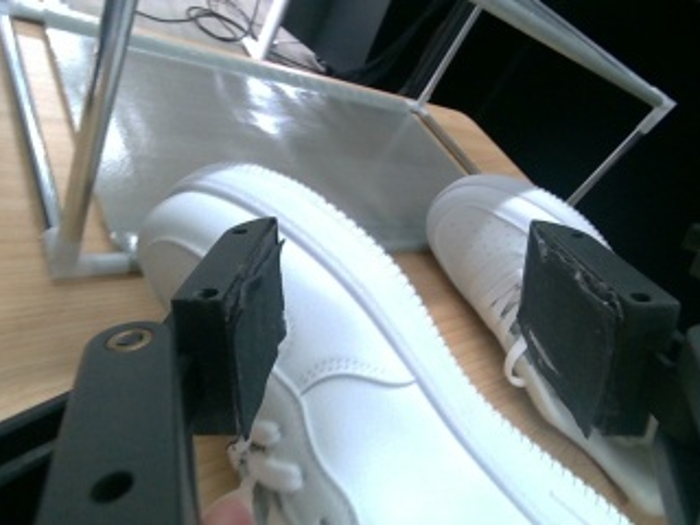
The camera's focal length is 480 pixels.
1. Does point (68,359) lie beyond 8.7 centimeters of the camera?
Yes
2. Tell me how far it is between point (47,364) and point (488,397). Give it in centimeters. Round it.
Approximately 26 centimeters.
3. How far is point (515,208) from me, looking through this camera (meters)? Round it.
That's 0.35 meters.
